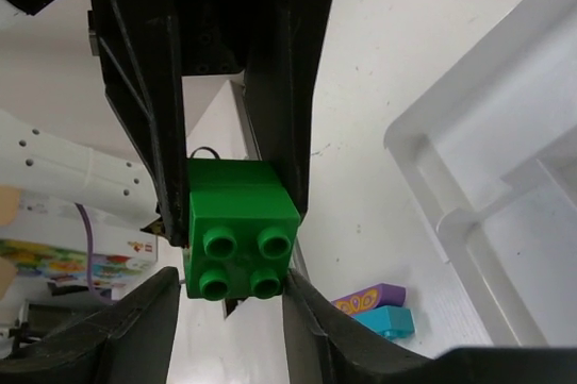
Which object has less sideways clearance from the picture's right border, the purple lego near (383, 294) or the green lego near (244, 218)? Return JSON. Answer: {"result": "the purple lego"}
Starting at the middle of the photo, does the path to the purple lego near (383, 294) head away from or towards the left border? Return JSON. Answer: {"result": "away from"}
